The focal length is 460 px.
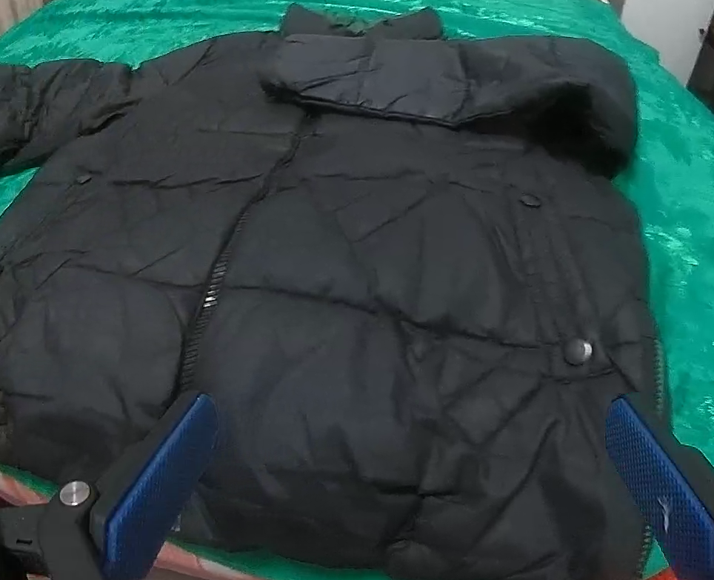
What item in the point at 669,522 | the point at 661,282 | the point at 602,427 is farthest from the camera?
the point at 661,282

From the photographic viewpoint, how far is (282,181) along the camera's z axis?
1.031ft

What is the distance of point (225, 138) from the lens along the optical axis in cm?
36.5

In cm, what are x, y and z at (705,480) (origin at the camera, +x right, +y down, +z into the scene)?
(6.4, 3.8, 6.2)

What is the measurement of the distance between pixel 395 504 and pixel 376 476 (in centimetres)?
1.6

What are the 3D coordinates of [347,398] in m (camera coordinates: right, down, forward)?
(-0.005, 0.048, 0.200)

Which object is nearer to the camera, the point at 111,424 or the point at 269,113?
the point at 111,424

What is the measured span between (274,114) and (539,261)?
0.890ft

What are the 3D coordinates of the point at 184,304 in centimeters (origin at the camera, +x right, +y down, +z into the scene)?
(-9.5, 0.9, 24.0)

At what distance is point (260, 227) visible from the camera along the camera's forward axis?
0.870 ft

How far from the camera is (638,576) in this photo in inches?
5.93

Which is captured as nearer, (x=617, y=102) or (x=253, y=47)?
(x=617, y=102)

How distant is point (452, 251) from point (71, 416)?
0.234 metres

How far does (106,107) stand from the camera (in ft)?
1.312

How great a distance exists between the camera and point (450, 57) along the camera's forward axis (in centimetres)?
41.4

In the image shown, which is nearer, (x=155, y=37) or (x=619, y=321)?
(x=619, y=321)

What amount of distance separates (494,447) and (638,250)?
16.7cm

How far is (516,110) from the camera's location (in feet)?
1.120

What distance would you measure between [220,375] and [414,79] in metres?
0.320

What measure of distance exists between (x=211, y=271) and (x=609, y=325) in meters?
0.219

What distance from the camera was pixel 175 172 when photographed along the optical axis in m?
0.336

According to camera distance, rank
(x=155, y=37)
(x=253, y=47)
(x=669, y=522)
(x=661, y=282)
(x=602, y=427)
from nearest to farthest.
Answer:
(x=669, y=522) < (x=602, y=427) < (x=661, y=282) < (x=253, y=47) < (x=155, y=37)

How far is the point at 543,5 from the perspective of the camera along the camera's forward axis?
0.739 m
